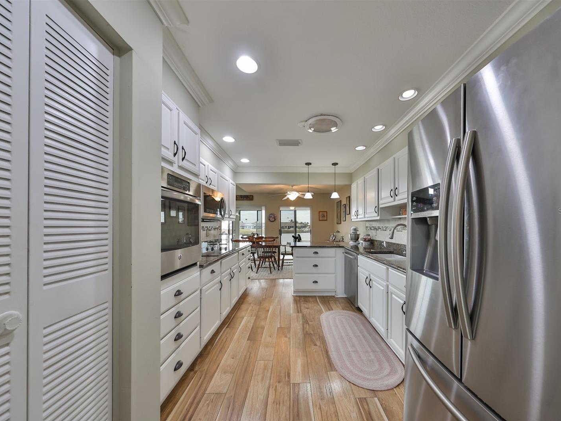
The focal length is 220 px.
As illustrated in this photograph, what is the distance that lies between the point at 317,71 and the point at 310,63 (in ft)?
0.38

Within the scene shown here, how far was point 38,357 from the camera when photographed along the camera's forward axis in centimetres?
67

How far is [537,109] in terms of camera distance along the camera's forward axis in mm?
610

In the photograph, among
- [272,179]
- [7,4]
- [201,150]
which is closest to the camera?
[7,4]

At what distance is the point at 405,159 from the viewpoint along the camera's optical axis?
8.55 feet

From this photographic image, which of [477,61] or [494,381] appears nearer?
[494,381]

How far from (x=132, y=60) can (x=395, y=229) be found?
10.3 ft

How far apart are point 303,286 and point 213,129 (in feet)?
9.50

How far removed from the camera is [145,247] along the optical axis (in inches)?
42.9

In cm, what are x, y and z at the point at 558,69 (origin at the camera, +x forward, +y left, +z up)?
(57, -69, 35)

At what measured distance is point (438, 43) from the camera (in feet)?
5.18

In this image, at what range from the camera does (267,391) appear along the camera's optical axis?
1.70 m

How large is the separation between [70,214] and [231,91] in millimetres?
1825

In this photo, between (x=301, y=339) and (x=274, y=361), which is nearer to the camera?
(x=274, y=361)

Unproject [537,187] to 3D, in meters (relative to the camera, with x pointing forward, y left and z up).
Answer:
(0.60, -0.68, 0.06)

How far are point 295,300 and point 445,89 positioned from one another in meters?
3.31

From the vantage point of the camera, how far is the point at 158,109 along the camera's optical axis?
1212mm

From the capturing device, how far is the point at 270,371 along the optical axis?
1924mm

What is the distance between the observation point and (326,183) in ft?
17.7

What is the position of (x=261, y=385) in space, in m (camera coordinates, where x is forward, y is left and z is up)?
(1.75, 0.15, -1.39)

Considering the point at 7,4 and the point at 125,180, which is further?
the point at 125,180

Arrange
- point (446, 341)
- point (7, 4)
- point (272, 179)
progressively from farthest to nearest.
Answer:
point (272, 179) > point (446, 341) > point (7, 4)

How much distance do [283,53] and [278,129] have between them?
1429mm
